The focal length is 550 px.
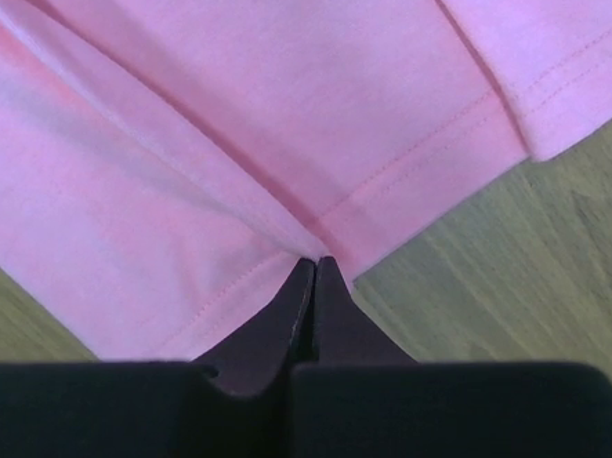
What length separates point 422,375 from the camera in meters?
0.033

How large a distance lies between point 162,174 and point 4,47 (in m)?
0.056

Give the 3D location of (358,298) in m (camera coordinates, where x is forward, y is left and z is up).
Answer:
(0.188, -0.018, -0.024)

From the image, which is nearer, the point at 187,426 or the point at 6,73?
the point at 187,426

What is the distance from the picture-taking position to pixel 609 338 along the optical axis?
0.194 meters

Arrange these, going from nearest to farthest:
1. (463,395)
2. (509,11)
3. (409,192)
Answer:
(463,395)
(509,11)
(409,192)

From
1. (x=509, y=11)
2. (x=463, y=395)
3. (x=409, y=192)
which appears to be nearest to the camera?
(x=463, y=395)

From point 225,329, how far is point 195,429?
147mm

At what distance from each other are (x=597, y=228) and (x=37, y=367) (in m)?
0.184

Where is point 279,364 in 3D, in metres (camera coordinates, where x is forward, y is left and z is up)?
(0.079, 0.004, -0.019)

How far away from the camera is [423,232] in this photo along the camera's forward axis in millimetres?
180

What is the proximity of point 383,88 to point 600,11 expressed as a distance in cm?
6.7

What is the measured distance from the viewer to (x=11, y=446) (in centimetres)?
3.3

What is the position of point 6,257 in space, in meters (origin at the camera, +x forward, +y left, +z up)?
(0.182, 0.097, -0.009)

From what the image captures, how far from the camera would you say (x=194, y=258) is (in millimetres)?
180

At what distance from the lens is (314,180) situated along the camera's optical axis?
6.78 inches

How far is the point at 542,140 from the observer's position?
155mm

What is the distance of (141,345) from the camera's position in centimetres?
19.1

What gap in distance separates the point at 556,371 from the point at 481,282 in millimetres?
160

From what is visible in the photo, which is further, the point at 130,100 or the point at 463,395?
the point at 130,100

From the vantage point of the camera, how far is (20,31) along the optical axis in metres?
0.150

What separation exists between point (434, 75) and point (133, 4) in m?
0.090

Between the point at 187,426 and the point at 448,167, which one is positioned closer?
the point at 187,426
